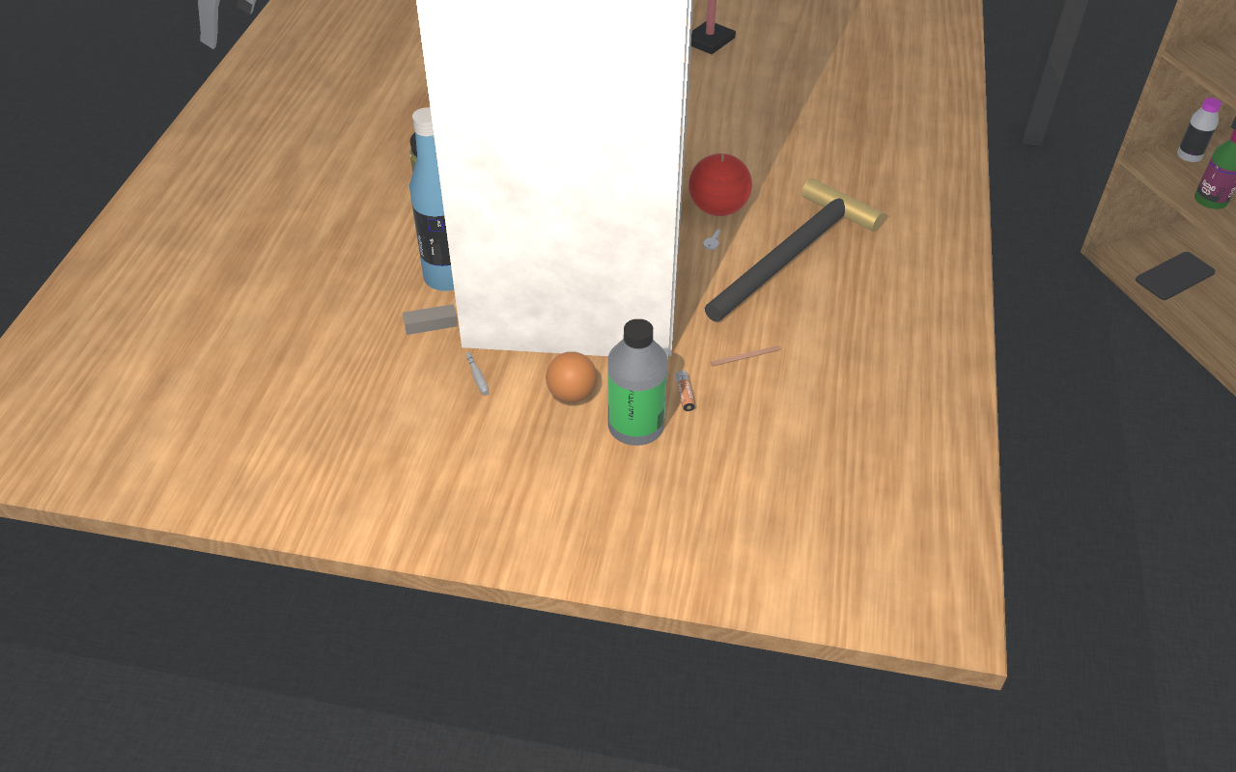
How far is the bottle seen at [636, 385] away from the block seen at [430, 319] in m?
0.31 m.

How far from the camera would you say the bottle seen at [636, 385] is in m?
1.18 m.

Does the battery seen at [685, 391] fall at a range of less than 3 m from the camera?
Yes.

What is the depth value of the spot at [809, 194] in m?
1.52 m.

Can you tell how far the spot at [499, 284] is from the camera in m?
1.27 m.

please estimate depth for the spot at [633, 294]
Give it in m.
1.27 m.

